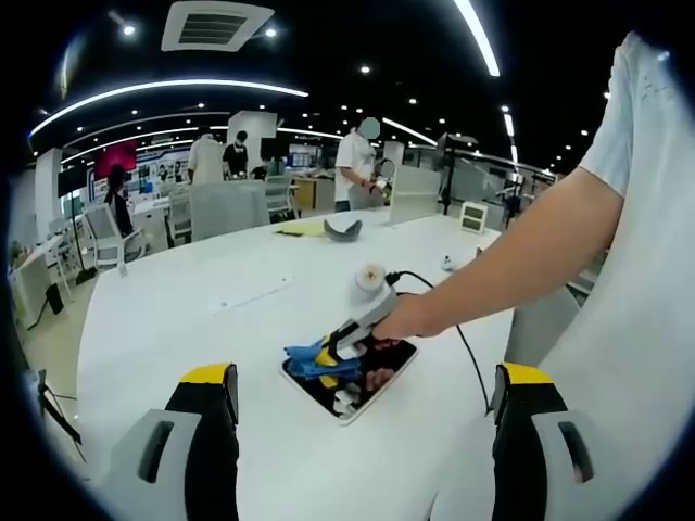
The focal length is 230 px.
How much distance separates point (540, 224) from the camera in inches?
6.79

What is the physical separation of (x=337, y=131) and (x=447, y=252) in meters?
5.711

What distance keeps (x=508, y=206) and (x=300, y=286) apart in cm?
548.0

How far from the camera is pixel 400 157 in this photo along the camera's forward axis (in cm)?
552.8

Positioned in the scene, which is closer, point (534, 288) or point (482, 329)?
point (534, 288)

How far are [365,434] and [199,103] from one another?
6.517 meters

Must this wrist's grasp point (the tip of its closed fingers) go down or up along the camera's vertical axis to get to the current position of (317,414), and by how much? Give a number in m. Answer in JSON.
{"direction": "down", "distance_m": 0.176}

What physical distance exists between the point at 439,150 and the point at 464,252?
1.584 m

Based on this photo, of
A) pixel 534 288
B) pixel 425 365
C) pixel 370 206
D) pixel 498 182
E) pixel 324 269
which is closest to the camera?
pixel 534 288

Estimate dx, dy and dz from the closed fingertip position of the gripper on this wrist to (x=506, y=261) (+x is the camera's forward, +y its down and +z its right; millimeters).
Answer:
(79, -55, 151)

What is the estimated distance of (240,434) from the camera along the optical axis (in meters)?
0.231

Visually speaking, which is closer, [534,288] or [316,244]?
[534,288]

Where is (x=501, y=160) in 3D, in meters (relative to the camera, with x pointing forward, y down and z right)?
(4.896, -2.845, 3.733)

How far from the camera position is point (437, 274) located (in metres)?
0.803

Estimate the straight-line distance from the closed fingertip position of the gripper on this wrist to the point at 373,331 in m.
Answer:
0.201

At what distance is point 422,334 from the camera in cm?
30.8

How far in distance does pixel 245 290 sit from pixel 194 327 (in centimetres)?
19.5

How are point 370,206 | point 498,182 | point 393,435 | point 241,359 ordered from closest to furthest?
point 393,435 < point 241,359 < point 370,206 < point 498,182

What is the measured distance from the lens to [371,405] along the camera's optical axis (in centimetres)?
32.1

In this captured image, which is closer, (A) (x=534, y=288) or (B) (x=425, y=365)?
(A) (x=534, y=288)

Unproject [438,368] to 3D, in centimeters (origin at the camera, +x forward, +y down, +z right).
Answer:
(40.1, 20.0, 14.8)

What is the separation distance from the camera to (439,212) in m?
2.275

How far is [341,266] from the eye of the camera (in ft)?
2.577

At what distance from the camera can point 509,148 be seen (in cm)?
476.4

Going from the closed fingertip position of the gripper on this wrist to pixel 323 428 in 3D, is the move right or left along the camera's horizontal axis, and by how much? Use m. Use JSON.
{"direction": "left", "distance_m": 0.055}

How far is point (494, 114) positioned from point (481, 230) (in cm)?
409.3

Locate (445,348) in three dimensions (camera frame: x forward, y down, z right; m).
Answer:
(0.453, 0.179, 0.180)
